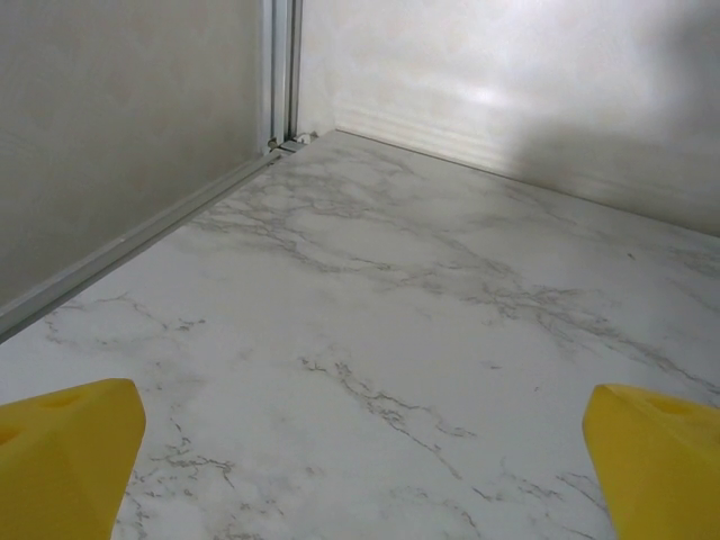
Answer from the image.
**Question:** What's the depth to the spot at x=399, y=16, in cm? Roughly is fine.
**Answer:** ~44 centimeters.

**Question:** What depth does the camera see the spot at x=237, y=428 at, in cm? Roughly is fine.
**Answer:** ~21 centimeters.

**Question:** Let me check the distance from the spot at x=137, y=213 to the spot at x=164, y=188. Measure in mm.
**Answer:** ~37 millimeters.

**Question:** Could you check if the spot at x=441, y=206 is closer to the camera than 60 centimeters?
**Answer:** Yes.

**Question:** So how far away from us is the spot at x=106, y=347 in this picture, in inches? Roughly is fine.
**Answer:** ~9 inches.

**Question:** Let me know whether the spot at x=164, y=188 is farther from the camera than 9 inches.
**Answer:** Yes.

